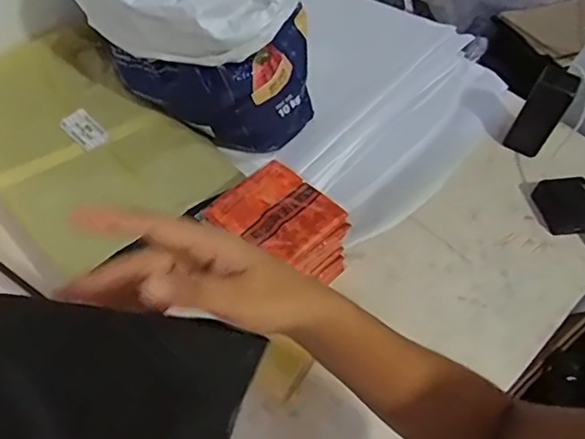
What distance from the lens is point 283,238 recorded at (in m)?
0.630

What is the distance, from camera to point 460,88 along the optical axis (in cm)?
103.5

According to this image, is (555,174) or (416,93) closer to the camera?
(555,174)

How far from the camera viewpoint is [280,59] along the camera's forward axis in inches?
29.57

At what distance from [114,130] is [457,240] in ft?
1.643

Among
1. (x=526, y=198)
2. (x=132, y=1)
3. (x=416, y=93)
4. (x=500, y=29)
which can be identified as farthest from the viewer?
(x=500, y=29)

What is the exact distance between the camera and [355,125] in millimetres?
1186

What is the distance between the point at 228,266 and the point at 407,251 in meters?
0.489

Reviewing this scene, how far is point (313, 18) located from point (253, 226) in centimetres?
67.2

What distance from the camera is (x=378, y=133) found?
3.866 ft

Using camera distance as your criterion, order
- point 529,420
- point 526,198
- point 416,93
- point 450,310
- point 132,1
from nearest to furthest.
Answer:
point 529,420, point 132,1, point 450,310, point 526,198, point 416,93

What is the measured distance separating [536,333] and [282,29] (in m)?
0.511

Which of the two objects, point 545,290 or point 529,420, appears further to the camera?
point 545,290

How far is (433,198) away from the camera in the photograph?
0.804 m

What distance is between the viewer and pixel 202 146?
2.516 ft

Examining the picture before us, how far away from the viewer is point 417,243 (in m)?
0.762

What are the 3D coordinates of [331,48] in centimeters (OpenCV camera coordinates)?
(8.2, -36.0, 116.8)

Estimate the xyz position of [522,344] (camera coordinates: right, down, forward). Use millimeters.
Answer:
(280, 152, 691)

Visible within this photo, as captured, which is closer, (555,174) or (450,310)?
(450,310)

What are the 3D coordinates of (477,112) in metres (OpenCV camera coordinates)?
(0.301, -0.175, 0.921)

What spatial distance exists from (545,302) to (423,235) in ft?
0.567

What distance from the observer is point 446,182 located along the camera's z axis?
81.6cm

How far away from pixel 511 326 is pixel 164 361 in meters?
0.520
